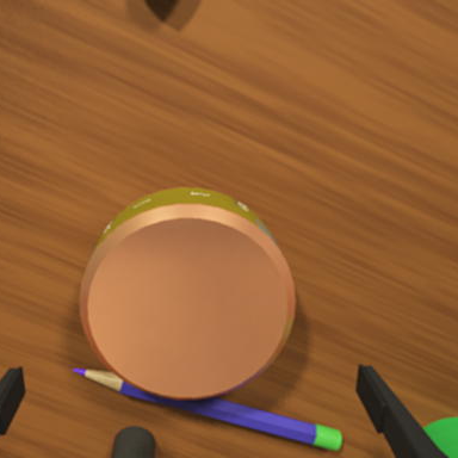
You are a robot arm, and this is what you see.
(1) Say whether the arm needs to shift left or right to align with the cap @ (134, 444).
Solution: Easy: left.
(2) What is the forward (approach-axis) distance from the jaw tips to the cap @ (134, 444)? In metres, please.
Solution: I'd say 0.066m.
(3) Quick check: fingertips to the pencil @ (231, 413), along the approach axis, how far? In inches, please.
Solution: 2.8in.
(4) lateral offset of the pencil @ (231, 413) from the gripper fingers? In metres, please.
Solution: My estimate is 0.021m right.
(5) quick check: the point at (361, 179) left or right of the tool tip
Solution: Right, that's it.
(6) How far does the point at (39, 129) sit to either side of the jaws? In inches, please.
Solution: Should be 2.4in left.
